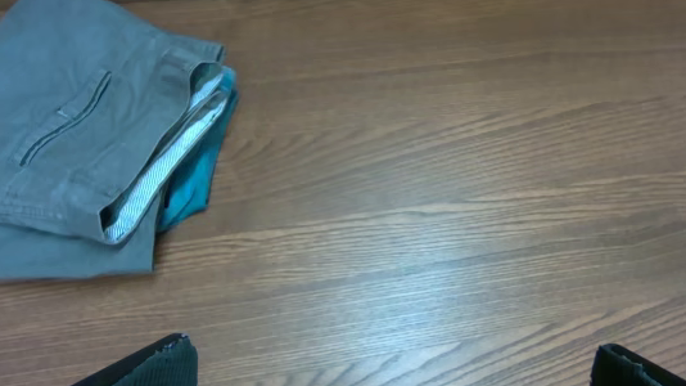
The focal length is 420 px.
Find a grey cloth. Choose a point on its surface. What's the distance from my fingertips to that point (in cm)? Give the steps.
Where the fingertips would meet: pixel (392, 358), depth ~ 9.5 cm
Grey cloth: pixel (89, 86), depth ~ 43.4 cm
Forward = object depth - fingertip depth = 43.4 - 9.5 = 33.9 cm
Right of the fingertips ~ -32.2 cm
Down from the fingertips ~ -16.4 cm
Total distance = sqrt(forward**2 + right**2 + down**2) = sqrt(33.9**2 + (-32.2)**2 + (-16.4)**2) = 49.5 cm
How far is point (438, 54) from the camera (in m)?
0.609
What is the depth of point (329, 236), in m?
0.483
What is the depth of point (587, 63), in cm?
63.0
